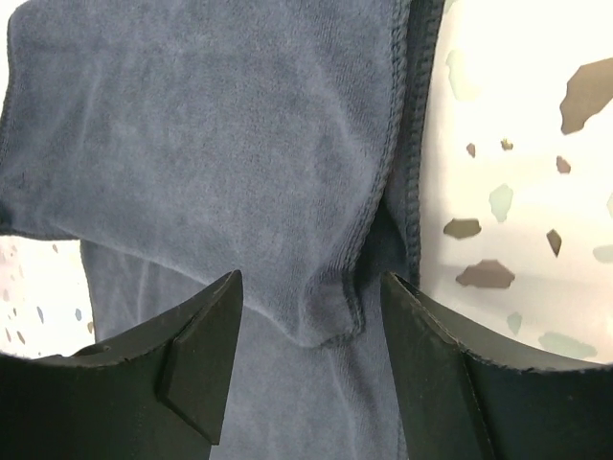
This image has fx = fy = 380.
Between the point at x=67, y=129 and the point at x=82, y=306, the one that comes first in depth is the point at x=67, y=129.
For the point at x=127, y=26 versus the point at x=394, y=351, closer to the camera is the point at x=394, y=351.
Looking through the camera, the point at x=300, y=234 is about 191 millimeters away.
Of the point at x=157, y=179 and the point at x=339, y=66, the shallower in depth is the point at x=339, y=66.
